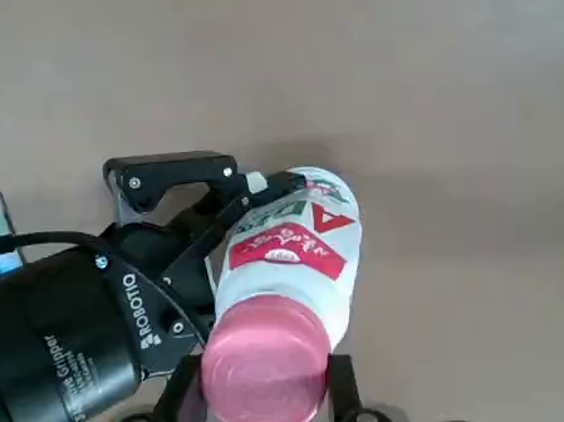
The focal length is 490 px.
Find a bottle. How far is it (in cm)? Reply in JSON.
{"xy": [284, 293], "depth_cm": 16.4}
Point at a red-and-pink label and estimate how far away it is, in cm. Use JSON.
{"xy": [287, 243], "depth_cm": 19.2}
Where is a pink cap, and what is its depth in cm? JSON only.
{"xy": [264, 362], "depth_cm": 14.4}
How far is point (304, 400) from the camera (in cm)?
14.5
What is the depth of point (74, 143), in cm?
34.1
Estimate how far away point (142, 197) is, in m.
0.216
